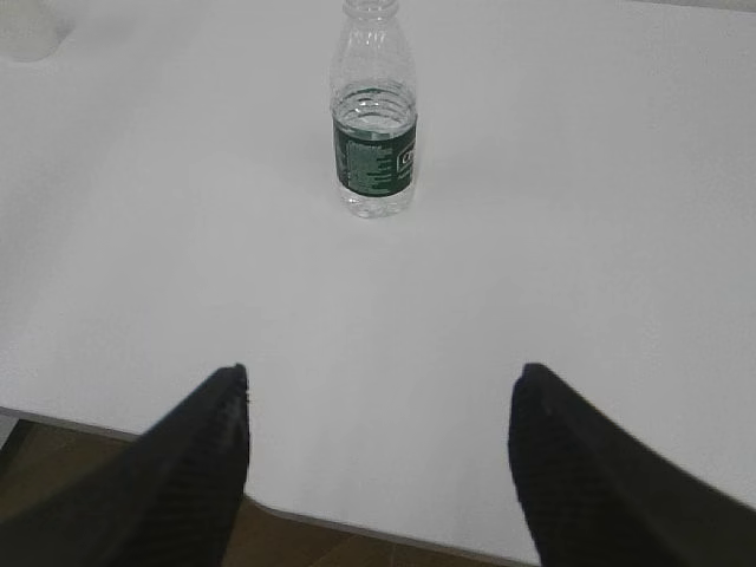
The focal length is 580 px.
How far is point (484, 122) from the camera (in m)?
0.522
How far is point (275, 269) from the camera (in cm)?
42.4
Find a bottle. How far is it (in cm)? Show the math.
Location: (373, 111)
Edge pixels: (331, 108), (417, 108)
Size in the image = 417 - 331 = 86 px
Actual size ~ 5.8 cm
Distance = focal length * actual size / size in the image = 580 * 5.8 / 86 = 39.1 cm
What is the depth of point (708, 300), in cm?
40.6
